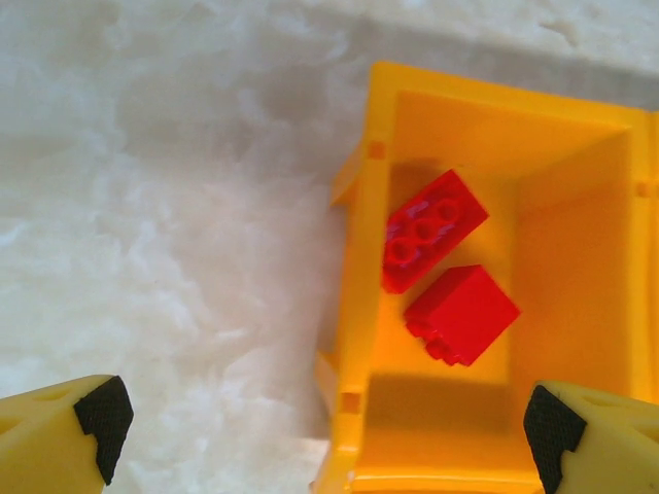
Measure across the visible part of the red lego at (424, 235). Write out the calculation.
Actual span ≈ 3.3 cm
Endpoints: (400, 208), (443, 257)
Span in the image = √((443 − 400)² + (257 − 208)²) = 65 px
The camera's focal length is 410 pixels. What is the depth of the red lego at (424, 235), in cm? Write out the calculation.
Depth = focal length × actual span / span in the image = 410 × 3.3 / 65 = 20.8 cm
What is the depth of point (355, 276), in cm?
14.1
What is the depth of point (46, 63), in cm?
20.9
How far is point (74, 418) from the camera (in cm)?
7.6
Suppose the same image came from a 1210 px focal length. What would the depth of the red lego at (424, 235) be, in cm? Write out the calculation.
Depth = focal length × actual span / span in the image = 1210 × 3.3 / 65 = 61.4 cm
